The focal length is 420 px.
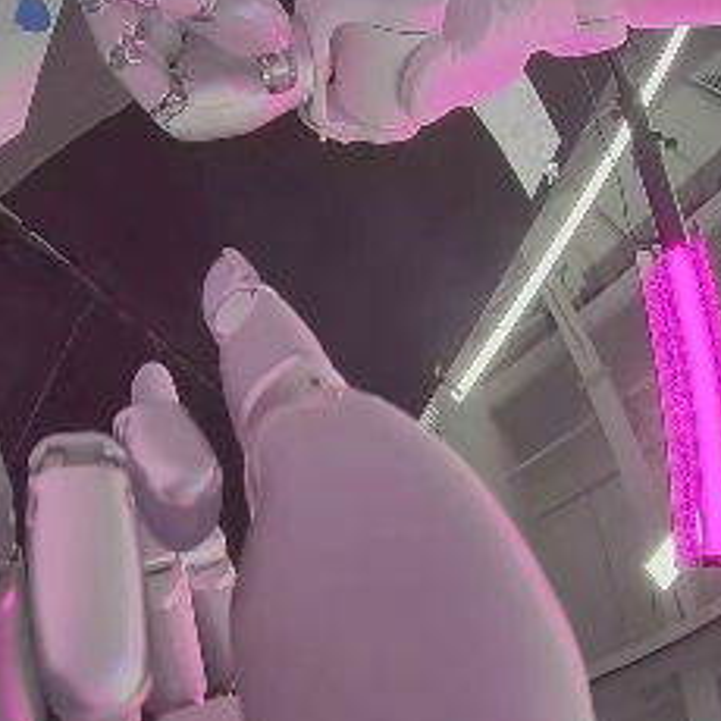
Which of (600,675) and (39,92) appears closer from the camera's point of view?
(39,92)

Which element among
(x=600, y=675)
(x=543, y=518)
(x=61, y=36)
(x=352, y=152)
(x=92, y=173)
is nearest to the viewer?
(x=61, y=36)

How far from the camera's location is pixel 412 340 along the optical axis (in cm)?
131.7

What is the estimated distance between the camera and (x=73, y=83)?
37.3 centimetres

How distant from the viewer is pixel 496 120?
119.2cm

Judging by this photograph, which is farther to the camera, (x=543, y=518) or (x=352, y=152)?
(x=543, y=518)

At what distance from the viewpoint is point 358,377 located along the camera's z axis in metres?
1.279

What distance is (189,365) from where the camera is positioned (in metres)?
1.054

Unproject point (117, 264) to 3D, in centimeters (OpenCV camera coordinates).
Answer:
(-58.2, -20.6, 91.9)

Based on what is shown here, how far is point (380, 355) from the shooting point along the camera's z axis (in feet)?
4.223

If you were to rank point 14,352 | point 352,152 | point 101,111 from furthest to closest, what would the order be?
1. point 352,152
2. point 14,352
3. point 101,111

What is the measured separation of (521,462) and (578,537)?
611mm

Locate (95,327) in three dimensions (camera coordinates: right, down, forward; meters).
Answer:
(-0.607, -0.079, 0.858)

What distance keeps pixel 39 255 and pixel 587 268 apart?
3.714 m

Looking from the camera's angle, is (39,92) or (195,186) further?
(195,186)

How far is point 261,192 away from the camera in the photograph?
1.020 metres

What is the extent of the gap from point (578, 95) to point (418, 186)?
2.258ft

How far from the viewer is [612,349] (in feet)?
9.173

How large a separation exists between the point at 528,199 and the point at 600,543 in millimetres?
2160

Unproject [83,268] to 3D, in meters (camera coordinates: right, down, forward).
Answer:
(-0.661, -0.203, 0.881)

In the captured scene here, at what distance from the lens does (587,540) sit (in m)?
2.640

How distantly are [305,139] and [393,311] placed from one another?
0.467m

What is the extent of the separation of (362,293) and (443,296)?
0.271m
